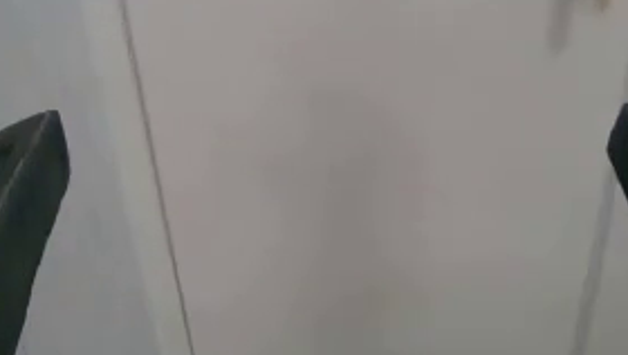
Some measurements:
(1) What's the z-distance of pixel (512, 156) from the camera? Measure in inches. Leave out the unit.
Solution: 22.1
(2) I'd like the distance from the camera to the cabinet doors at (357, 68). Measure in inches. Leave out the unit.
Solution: 21.0
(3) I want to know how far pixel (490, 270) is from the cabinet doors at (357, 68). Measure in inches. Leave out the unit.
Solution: 8.6
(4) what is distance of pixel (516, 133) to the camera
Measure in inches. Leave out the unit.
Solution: 21.6
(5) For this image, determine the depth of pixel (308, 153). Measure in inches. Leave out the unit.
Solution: 22.8
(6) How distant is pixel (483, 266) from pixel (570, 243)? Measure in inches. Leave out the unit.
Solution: 2.9
